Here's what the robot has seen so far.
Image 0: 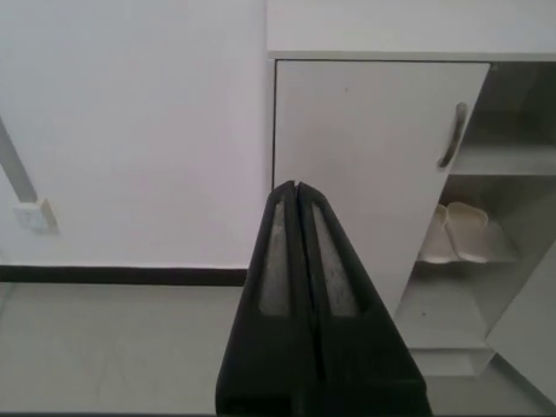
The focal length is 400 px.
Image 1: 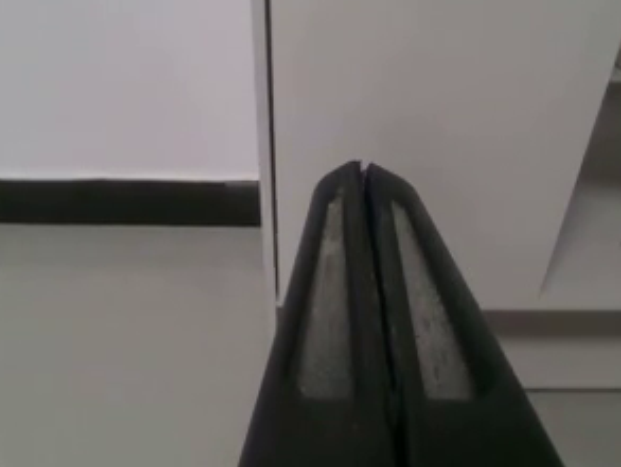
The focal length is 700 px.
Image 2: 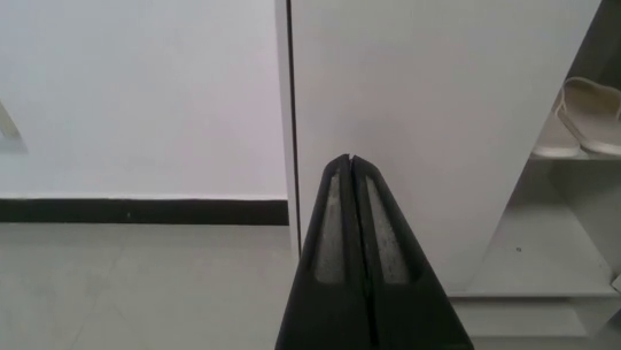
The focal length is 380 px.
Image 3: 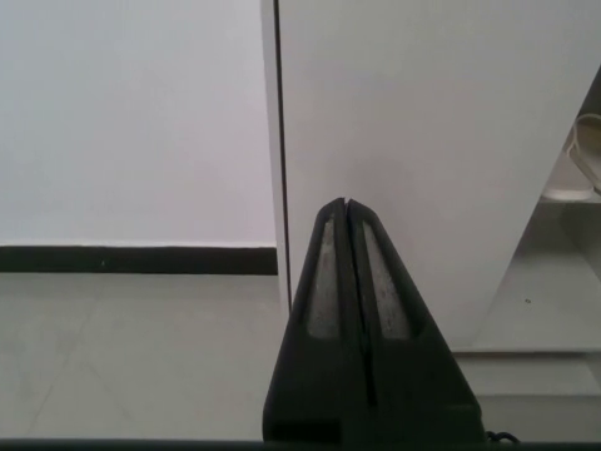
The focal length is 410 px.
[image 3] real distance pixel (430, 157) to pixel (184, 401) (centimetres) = 47.6
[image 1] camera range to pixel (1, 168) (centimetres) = 77.6
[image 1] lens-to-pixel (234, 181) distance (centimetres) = 78.9
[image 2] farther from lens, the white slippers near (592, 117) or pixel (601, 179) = pixel (601, 179)
